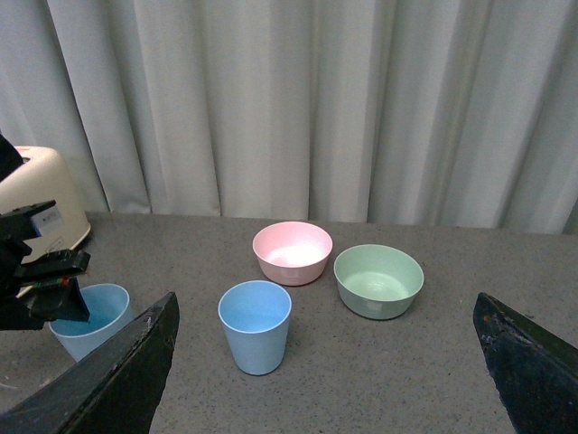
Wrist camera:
Range to the point at (322, 210)?
~27.7 inches
Range to the point at (23, 89)?
~22.6 inches
Range to the point at (335, 333)?
~17.7 inches
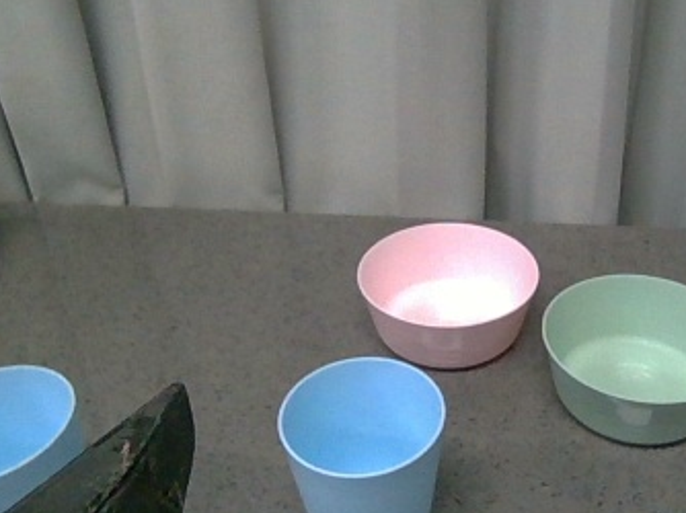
Range to the point at (629, 107)?
~24.6 inches
Range to the point at (282, 111)?
~26.3 inches
Range to the point at (132, 97)?
~27.0 inches
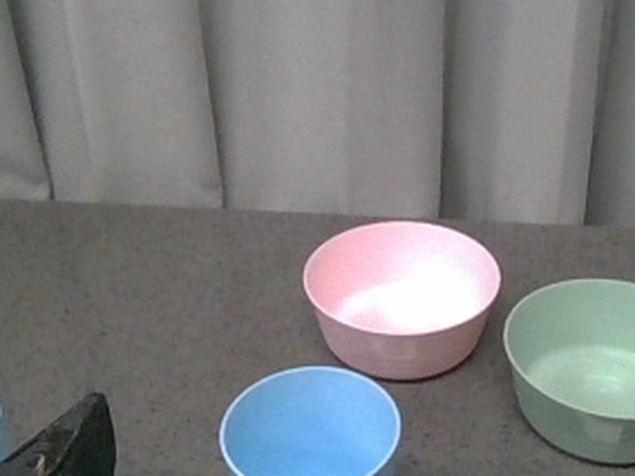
Range to the point at (499, 351)?
~21.4 inches
Range to the point at (77, 61)?
~25.2 inches
Range to the point at (141, 193)?
~28.1 inches
